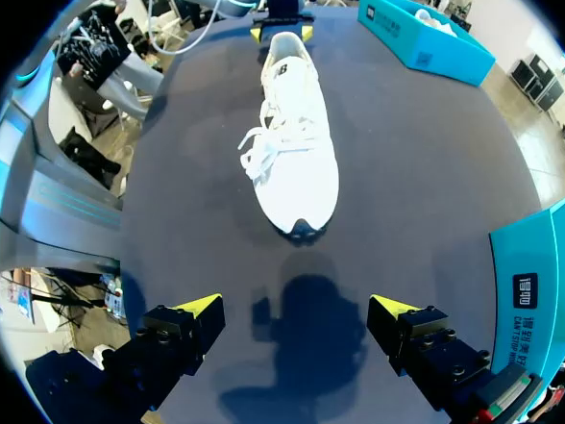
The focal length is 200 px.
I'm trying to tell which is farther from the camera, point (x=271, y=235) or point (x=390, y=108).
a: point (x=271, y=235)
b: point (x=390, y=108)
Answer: b
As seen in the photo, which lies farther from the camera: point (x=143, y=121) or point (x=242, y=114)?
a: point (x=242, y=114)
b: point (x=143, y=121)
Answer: b
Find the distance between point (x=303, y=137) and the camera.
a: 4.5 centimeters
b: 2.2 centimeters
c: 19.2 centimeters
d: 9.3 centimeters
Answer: c
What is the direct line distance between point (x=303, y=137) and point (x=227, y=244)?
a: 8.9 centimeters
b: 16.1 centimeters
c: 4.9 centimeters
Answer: b
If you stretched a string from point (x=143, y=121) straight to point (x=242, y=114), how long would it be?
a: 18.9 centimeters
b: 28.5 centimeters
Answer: b
